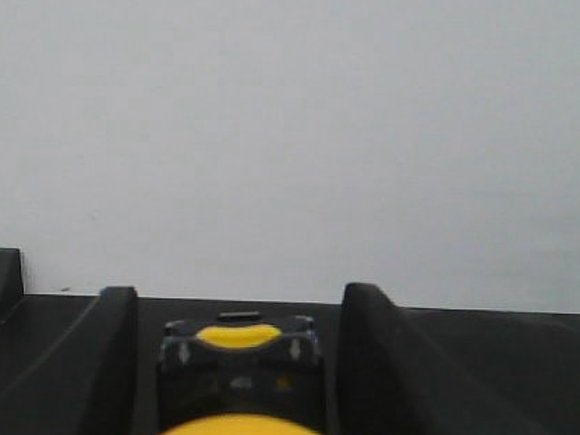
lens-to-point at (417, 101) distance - 87 cm
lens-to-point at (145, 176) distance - 91 cm
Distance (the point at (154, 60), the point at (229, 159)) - 16 cm
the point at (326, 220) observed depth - 93 cm
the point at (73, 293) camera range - 96 cm
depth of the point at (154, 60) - 84 cm
